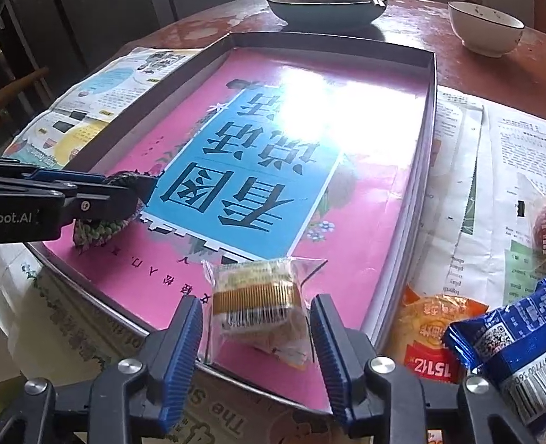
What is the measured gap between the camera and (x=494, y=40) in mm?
300

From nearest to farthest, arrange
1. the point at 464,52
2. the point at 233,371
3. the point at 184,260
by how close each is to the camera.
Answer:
the point at 233,371 < the point at 184,260 < the point at 464,52

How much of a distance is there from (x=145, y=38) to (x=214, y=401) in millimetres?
648

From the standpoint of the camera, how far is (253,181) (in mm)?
207

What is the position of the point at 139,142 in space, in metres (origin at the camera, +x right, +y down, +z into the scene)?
(-0.114, -0.068, 0.256)

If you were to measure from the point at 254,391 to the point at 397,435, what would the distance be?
61 mm

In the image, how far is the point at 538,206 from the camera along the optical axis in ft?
0.57

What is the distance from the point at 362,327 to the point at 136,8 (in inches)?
40.89

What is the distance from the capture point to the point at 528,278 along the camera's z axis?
5.71 inches

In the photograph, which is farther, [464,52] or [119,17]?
[119,17]

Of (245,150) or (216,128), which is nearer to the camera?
(245,150)

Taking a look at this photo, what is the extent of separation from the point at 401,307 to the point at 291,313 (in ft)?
0.16

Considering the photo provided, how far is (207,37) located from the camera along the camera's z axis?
0.46 m

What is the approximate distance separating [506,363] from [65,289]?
24.2 centimetres

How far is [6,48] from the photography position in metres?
1.05

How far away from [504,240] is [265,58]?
0.936 feet

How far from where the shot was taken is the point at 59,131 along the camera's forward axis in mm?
328

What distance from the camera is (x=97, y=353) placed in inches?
5.98

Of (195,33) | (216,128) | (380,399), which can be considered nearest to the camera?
(380,399)

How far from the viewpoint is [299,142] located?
0.23m

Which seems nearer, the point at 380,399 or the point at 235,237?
the point at 380,399

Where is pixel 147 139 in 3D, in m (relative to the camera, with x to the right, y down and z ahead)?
(-0.106, -0.071, 0.257)

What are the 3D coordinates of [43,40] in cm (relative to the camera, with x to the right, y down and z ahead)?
(-100.4, -80.3, 100.4)
